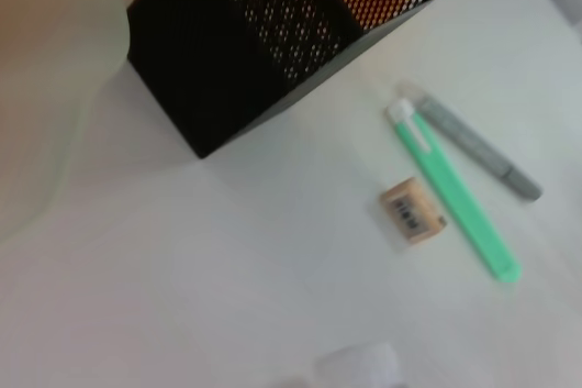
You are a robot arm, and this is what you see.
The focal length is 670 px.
[request] Say the glue is blown rightward. Does it drift toward the middle or the edge of the image?
(a) the edge
(b) the middle
[reply] a
[request] Suppose the planner flips the frame vertically. Which side, right or left, holds the glue?
(a) left
(b) right
[reply] b
[request] Hit the eraser from its left side, as seen in the image: would it move toward the picture's middle?
(a) no
(b) yes
[reply] a
[request] To slide the eraser toward the centre of the photo, which side of it should you push on, right or left?
(a) right
(b) left
[reply] a
